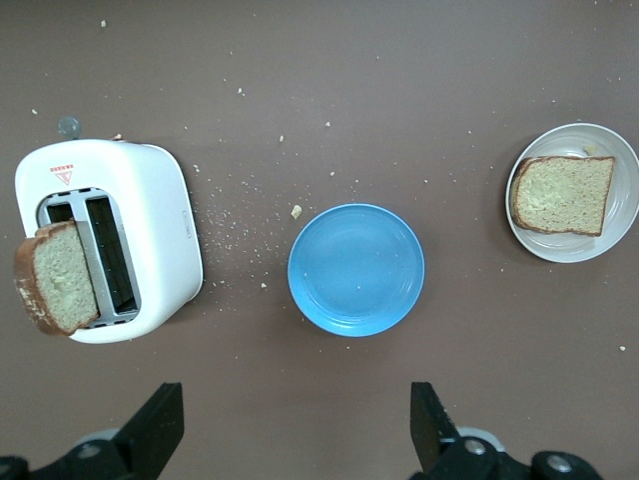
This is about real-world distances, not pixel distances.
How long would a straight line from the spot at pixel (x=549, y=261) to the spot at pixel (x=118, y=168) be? 599 millimetres.
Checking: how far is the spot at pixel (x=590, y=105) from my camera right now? 549 millimetres.
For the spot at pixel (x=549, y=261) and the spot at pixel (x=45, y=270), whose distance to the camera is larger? The spot at pixel (x=549, y=261).
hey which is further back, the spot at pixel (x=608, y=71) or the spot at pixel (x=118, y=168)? The spot at pixel (x=608, y=71).
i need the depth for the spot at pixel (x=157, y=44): 523 millimetres.
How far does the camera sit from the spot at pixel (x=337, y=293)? 584 millimetres.
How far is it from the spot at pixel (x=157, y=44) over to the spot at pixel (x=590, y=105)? 614 millimetres.
